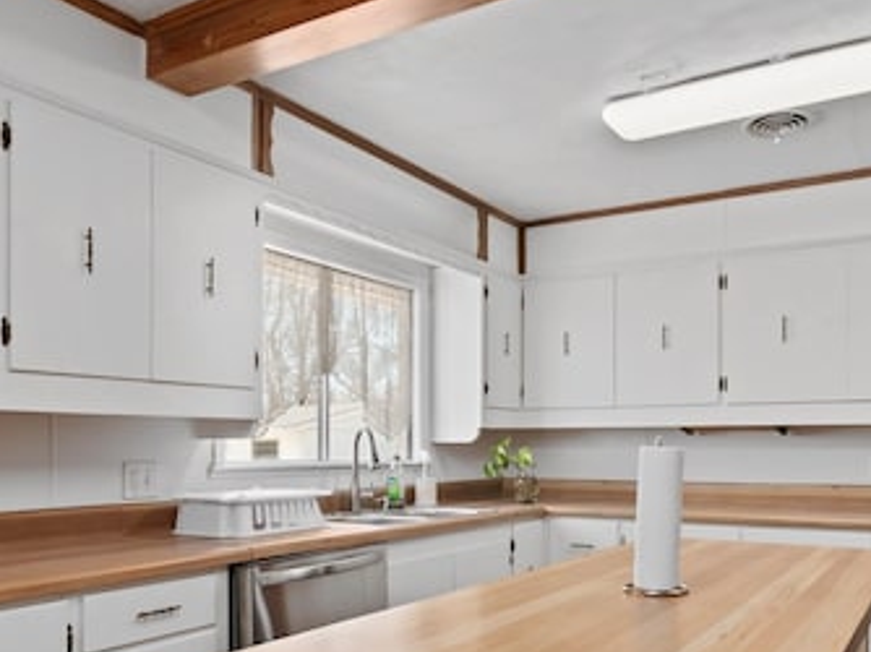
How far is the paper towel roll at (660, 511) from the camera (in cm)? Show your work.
Edges: (658, 444), (657, 595)
True size ≈ 28.5 cm
Size in pixels = √((658 - 657)² + (595 - 444)²) = 151 px
Focal length ≈ 830 px
Distance from the camera = focal length · true size / size in pixels = 830 · 28.5 / 151 = 156.7 cm
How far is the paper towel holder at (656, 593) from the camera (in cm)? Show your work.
Edges: (622, 589), (689, 593)
True size ≈ 12.7 cm
Size in pixels = √((689 - 622)² + (593 - 589)²) = 67 px
Distance from the camera = focal length · true size / size in pixels = 830 · 12.7 / 67 = 157.3 cm
